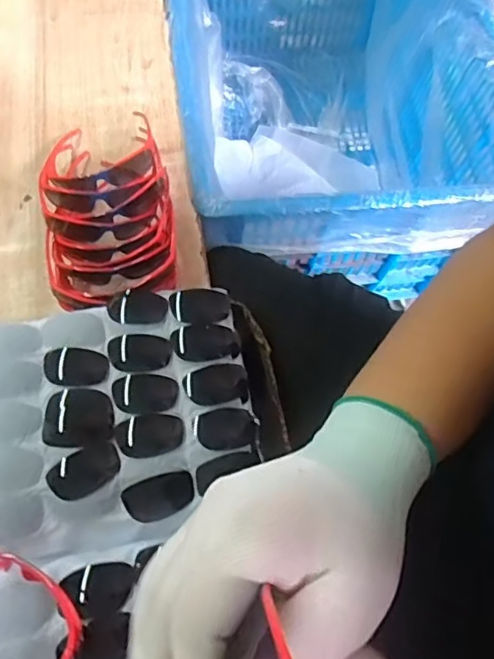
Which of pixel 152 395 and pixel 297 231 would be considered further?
pixel 297 231

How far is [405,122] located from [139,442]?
33.02 inches

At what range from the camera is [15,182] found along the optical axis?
0.646m

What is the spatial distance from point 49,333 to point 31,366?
3.3 centimetres

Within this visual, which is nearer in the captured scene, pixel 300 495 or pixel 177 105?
pixel 300 495

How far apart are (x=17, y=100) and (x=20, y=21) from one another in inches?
5.78

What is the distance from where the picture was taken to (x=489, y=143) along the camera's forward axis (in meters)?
0.805

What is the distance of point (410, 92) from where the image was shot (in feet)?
3.185

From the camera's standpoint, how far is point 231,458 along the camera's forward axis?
466mm

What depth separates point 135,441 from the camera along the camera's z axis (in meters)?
0.490

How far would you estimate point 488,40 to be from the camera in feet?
2.490

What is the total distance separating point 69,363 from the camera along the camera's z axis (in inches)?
19.48

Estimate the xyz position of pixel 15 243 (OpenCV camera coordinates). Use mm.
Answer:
(-272, -108, 618)

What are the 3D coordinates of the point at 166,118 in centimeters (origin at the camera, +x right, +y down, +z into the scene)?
(-10.8, -28.8, 67.9)

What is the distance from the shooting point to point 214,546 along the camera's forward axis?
23.4cm

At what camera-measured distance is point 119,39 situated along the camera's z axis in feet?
2.357

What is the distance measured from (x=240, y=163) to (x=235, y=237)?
1.146 ft

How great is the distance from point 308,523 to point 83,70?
687 millimetres

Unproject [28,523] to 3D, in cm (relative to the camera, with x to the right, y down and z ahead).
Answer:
(-16.8, 14.0, 44.3)

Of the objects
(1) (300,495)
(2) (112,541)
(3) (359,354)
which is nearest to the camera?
(1) (300,495)

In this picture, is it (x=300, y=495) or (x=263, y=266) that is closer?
(x=300, y=495)

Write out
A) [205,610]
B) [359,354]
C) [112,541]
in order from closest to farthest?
[205,610], [112,541], [359,354]

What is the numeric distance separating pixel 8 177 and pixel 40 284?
0.165 m
